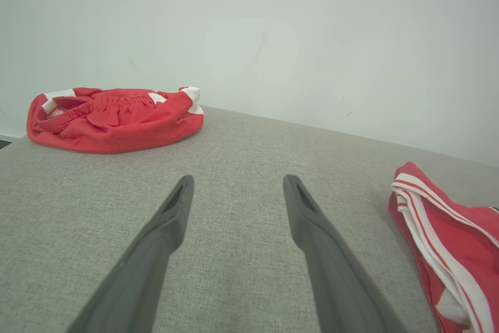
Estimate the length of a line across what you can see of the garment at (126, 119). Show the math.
Physical span ~ 25.0 cm
Endpoints: (27, 121), (202, 119)
Span in the image = sqrt((202 - 27)**2 + (121 - 119)**2) = 175 px
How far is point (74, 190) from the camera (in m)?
0.22
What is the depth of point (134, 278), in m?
0.06
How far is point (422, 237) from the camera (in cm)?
20.7
